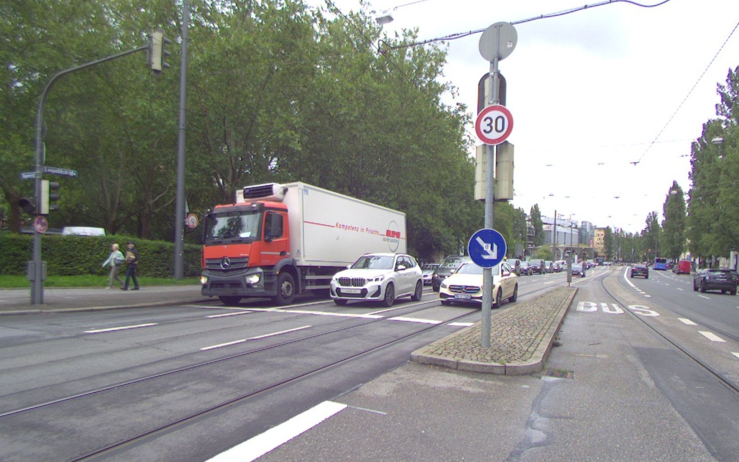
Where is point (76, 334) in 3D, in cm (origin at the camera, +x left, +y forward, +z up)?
(475, 779, -161)

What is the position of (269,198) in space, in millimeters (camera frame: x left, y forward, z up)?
(3007, 14578, 948)

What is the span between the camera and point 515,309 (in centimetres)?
1197

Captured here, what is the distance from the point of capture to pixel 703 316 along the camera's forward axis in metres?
12.9

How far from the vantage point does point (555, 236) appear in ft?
23.5

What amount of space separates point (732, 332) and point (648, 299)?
27.5 ft

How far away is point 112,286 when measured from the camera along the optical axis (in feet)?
52.9

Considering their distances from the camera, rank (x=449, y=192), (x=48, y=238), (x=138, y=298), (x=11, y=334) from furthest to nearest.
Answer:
(x=449, y=192) > (x=48, y=238) > (x=138, y=298) > (x=11, y=334)

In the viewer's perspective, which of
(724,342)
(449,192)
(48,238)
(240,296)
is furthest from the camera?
(449,192)

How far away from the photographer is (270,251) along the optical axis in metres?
14.4

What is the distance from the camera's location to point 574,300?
54.5ft

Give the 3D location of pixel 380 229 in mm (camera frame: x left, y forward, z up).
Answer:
(-460, 21139, 47)

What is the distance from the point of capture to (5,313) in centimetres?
1013

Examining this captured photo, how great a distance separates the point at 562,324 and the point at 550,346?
9.29ft

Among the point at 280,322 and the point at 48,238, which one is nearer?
the point at 280,322

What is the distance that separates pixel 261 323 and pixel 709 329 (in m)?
9.58

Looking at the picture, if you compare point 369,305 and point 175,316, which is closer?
point 175,316

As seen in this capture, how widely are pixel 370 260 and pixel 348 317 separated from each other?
20.9ft

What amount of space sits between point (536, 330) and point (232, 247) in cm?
890

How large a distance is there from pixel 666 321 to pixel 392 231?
40.8ft

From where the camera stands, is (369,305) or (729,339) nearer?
(729,339)

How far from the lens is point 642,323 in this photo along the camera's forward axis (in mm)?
11100

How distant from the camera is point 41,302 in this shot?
11863mm
